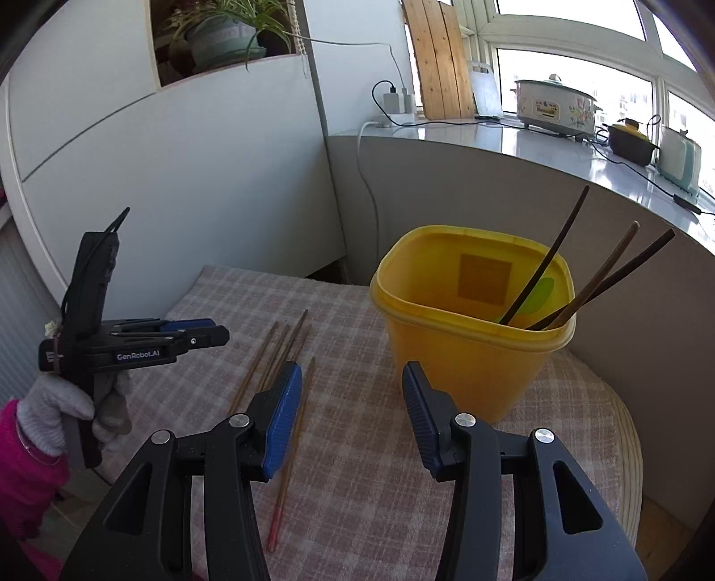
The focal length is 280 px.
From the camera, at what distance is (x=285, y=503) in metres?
0.19

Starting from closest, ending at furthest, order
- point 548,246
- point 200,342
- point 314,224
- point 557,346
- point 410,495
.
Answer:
1. point 557,346
2. point 410,495
3. point 200,342
4. point 548,246
5. point 314,224

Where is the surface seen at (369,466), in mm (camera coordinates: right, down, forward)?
(15, 150, 209)

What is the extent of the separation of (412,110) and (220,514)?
2.371 ft

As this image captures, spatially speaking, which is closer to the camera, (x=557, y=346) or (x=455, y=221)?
(x=557, y=346)

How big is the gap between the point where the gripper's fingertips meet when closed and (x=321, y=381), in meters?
0.17

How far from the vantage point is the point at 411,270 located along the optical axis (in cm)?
23.2

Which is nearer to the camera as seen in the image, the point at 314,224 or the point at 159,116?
the point at 159,116

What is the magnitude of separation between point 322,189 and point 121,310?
50.8 cm

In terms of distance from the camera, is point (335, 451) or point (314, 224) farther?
point (314, 224)

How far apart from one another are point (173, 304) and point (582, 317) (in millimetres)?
696

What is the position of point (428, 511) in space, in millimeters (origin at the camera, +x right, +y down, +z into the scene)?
(62, 176, 168)

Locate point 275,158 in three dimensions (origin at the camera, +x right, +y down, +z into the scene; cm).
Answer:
(-15.5, -27.5, 48.7)

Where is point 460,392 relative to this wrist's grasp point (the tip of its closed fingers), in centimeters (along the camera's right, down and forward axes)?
(8.1, 3.7, 6.0)

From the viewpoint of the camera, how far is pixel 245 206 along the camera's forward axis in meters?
0.50

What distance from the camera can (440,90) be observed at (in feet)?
1.97

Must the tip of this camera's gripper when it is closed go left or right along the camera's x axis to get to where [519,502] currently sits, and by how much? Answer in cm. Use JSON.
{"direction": "right", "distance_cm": 4.6}

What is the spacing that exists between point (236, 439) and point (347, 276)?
0.71m

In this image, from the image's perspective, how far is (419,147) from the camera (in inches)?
14.32

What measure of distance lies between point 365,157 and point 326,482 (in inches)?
19.62

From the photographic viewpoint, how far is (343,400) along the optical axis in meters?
0.27

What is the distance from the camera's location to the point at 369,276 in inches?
26.40

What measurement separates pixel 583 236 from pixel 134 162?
0.66 m

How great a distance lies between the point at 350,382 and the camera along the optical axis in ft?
0.92

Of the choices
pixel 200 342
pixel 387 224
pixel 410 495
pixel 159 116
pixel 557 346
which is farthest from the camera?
pixel 387 224

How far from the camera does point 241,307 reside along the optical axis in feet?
1.30

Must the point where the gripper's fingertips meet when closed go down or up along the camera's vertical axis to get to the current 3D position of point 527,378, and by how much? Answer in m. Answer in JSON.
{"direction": "down", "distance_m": 0.019}
